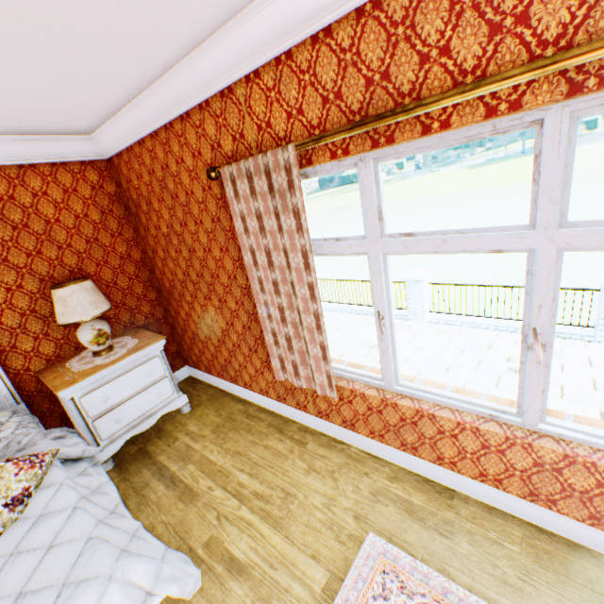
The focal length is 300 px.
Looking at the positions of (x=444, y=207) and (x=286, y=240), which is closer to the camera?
(x=286, y=240)

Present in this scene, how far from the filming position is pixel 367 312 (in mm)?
13797

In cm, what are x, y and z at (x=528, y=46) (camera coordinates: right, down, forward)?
(86, -97, 114)

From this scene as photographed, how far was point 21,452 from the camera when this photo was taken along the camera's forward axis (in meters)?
2.03

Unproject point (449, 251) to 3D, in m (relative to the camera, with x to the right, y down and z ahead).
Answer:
(0.84, -0.29, 1.72)

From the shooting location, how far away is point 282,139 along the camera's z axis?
6.41 ft

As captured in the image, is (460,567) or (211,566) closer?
(460,567)

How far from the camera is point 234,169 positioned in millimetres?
2160

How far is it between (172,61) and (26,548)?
2.92 meters

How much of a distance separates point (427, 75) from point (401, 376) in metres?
2.01

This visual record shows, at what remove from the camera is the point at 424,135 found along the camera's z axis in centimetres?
146

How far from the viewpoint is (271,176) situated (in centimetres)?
198

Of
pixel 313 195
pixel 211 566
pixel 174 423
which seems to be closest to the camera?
pixel 211 566

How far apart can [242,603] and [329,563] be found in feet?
1.87

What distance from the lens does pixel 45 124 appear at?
2713 mm

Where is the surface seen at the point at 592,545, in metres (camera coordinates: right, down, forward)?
(1.67, 1.41, 1.74)

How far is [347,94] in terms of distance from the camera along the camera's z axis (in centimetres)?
161

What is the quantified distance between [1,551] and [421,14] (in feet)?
10.2

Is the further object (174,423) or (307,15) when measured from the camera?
(174,423)

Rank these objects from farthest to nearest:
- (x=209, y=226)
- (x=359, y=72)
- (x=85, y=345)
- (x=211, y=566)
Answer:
(x=85, y=345)
(x=209, y=226)
(x=211, y=566)
(x=359, y=72)

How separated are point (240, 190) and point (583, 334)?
11.6 metres

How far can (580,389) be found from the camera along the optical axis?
2.51 metres

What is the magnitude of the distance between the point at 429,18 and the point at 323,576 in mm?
2994
